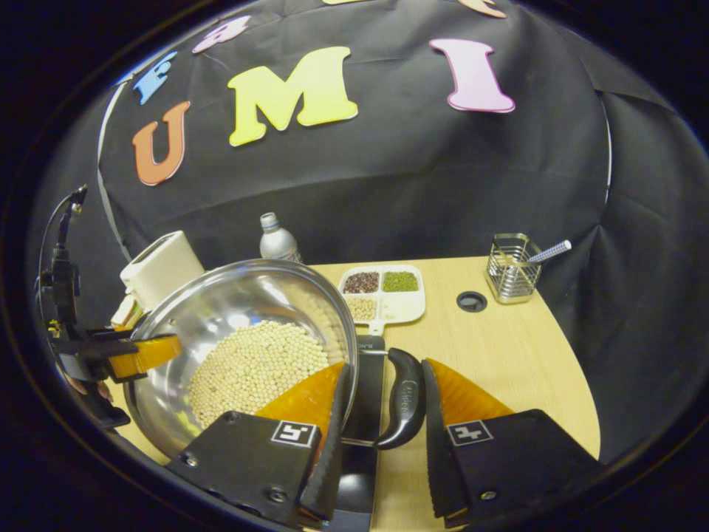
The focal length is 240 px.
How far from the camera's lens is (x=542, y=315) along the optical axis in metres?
0.294

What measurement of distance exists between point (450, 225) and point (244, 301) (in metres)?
0.501

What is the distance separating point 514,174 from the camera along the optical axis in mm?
434

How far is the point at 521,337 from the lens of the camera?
10.76 inches

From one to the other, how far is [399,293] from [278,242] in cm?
22.6

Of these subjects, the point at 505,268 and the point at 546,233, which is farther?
the point at 546,233

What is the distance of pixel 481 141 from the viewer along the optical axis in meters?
0.410

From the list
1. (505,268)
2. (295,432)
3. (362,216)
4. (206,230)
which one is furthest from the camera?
(206,230)

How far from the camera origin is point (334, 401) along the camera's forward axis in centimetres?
9.4

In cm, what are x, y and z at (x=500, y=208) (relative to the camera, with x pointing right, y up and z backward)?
(35.9, 16.7, -49.5)

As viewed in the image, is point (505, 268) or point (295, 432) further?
point (505, 268)

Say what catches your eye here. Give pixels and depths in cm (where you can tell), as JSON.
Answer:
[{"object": "wire caddy", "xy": [512, 270]}, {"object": "dark induction cooktop", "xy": [367, 391], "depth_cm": 23.1}]

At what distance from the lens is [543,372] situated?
211mm

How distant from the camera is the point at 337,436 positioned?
0.224ft

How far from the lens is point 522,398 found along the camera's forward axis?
0.192 meters

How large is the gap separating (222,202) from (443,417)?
743 mm

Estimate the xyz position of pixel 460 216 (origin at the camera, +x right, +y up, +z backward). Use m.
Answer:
(0.260, 0.141, -0.534)

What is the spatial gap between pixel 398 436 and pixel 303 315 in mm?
162
